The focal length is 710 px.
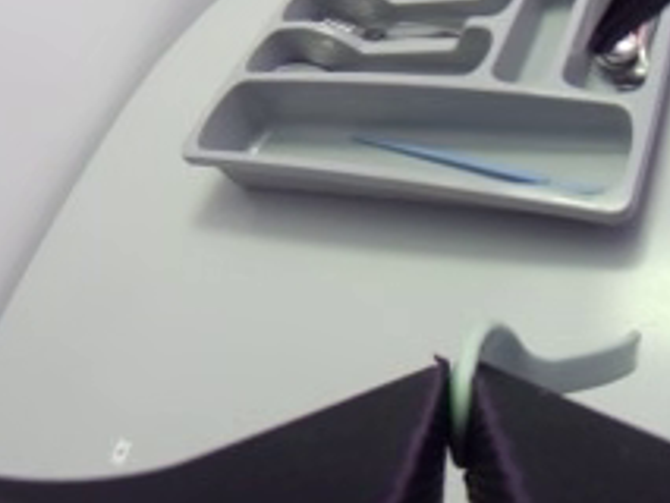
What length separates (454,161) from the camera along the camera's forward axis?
499 millimetres

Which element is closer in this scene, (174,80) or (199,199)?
(199,199)

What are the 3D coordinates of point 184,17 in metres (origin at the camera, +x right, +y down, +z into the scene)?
(-0.202, -0.296, 0.875)

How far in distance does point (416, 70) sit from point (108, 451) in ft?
1.278

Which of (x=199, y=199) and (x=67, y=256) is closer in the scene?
(x=199, y=199)

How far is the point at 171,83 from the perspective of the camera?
77.4cm

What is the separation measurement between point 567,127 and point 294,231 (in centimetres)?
21.6

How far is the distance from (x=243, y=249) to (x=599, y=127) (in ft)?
0.929

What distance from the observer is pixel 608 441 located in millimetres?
65

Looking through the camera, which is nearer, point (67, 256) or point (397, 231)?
point (397, 231)

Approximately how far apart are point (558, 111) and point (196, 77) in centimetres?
44.0

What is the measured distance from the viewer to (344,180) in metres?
0.481

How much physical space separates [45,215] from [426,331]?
49.5cm

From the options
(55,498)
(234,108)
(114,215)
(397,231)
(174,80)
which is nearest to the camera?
(55,498)

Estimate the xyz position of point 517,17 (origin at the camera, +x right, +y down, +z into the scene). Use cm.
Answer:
(13.3, -17.4, 49.7)

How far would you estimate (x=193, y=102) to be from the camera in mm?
725

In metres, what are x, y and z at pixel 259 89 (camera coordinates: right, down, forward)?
(-0.066, -0.135, 0.590)

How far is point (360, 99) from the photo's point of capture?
53.5 cm

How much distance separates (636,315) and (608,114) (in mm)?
136

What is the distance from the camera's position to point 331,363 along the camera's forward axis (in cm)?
45.7

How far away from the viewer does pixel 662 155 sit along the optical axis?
0.418 metres

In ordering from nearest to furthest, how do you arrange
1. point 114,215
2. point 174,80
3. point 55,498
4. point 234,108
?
point 55,498
point 234,108
point 114,215
point 174,80

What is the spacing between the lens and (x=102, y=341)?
0.584m
